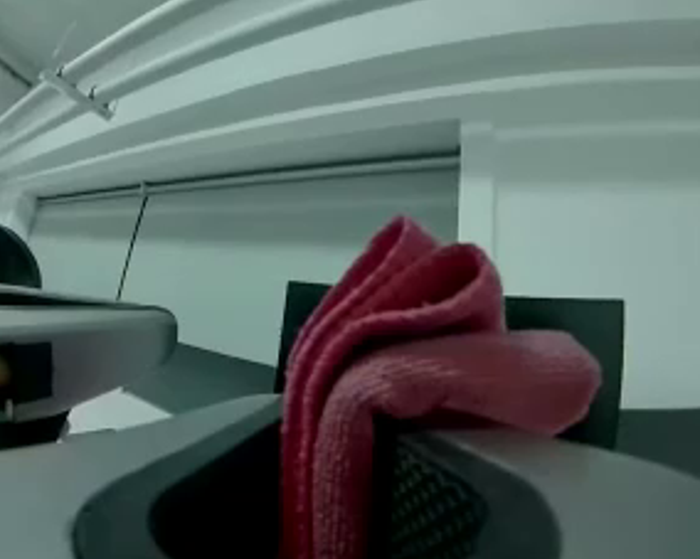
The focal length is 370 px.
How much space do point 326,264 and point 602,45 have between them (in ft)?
3.87

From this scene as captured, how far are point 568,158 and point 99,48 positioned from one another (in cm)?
177.3

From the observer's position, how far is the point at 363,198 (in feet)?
4.52

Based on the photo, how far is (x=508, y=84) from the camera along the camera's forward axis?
3.386 ft

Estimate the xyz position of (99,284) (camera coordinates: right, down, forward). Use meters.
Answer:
(-1.503, 0.071, 1.979)

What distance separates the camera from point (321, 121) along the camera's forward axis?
126.4 cm

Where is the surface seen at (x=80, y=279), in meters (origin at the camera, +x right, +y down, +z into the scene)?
(-1.756, 0.052, 2.095)

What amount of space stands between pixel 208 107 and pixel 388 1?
937 millimetres

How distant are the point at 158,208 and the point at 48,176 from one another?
1.36 meters

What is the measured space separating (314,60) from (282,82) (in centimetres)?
14.8

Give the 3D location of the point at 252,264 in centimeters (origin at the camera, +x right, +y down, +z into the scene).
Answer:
(-41.0, -5.8, 153.6)

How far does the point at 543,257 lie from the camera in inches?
36.70

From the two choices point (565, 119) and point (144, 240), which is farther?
point (144, 240)

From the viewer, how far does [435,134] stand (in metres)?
1.14

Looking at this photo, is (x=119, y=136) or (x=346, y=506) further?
(x=119, y=136)

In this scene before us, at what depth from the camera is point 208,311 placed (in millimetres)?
1583

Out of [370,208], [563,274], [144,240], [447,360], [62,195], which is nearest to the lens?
[447,360]

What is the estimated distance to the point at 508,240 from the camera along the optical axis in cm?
97.3

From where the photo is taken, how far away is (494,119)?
3.375ft

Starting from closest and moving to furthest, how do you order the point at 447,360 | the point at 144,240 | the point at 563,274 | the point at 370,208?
1. the point at 447,360
2. the point at 563,274
3. the point at 370,208
4. the point at 144,240

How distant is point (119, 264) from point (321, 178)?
135.6 centimetres

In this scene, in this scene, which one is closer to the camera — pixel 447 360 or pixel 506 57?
pixel 447 360

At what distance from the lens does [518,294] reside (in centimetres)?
94.5
